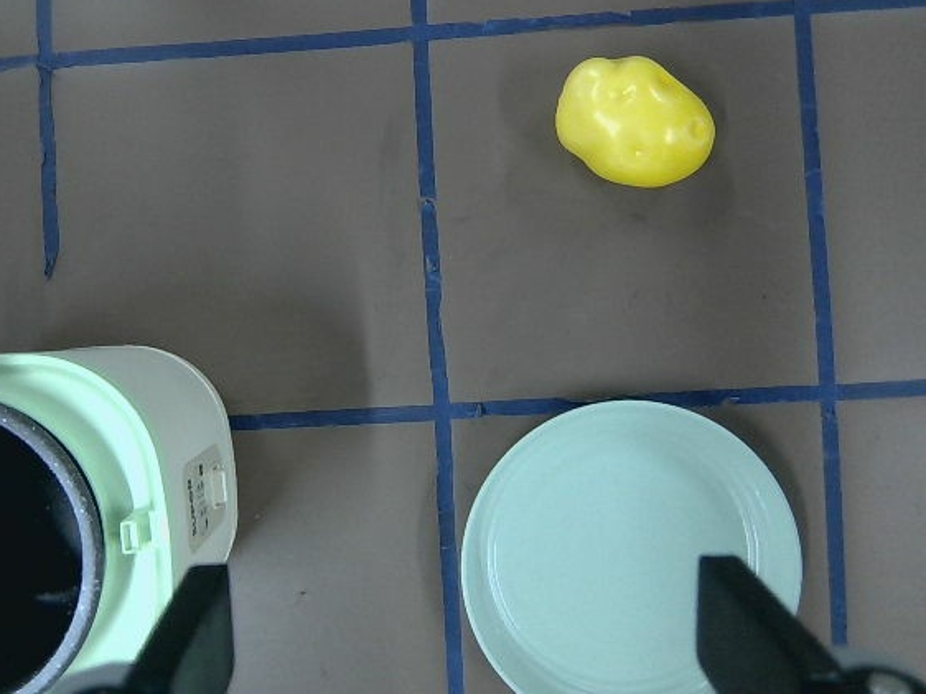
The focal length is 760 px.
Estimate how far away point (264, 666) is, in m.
0.482
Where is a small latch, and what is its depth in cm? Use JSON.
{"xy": [130, 531], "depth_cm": 30.8}
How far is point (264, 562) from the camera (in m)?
0.483
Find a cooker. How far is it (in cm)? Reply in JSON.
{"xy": [162, 416], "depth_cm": 35.4}
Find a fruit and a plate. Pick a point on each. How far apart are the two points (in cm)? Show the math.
Fruit: at (635, 122), depth ≈ 42.8 cm
Plate: at (628, 546), depth ≈ 46.7 cm
Gap across the image ≈ 25.1 cm
Depth gap = 46.7 - 42.8 = 3.9 cm
Total distance = √(gap across the image² + depth gap²) = √(25.1² + 3.9²) = 25.4 cm
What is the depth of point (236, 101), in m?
0.486
